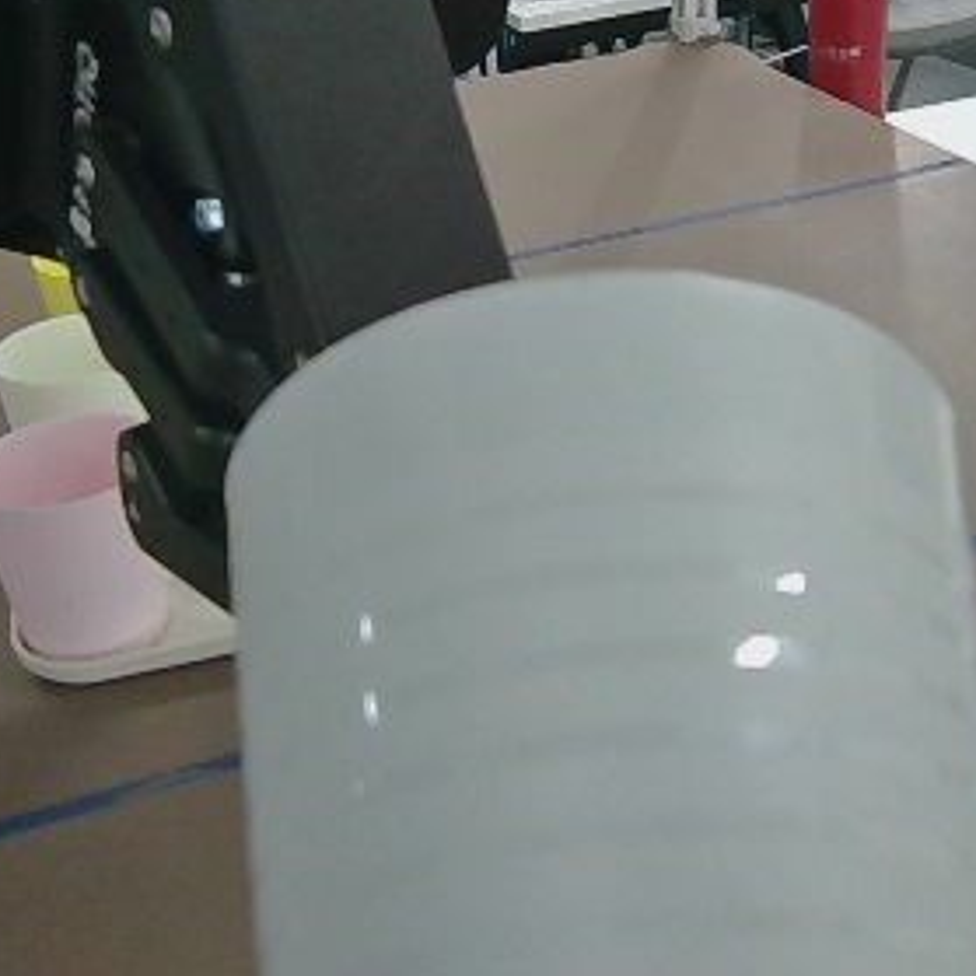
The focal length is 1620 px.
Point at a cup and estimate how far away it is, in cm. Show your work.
Location: (89, 596)
Edges: (36, 423), (98, 656)
Apparent size = √((98 − 36)² + (656 − 423)²) = 241 px
Physical size ≈ 9.8 cm
Distance = focal length × physical size ÷ apparent size = 1620 × 9.8 ÷ 241 = 65.9 cm
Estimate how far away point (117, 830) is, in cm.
56.7
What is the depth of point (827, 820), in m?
0.138
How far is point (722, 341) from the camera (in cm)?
15.8
